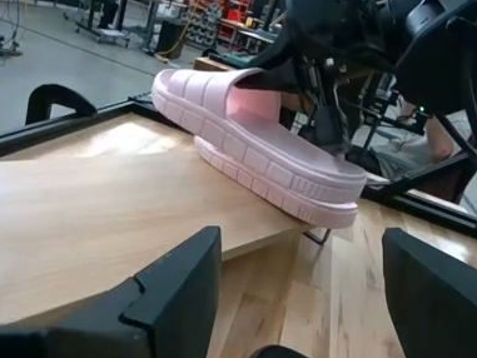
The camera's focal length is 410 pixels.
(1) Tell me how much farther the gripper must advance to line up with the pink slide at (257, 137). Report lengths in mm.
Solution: Roughly 307mm.
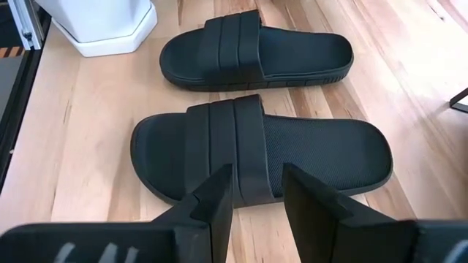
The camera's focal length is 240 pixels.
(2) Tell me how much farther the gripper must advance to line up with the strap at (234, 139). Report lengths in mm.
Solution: Roughly 89mm.
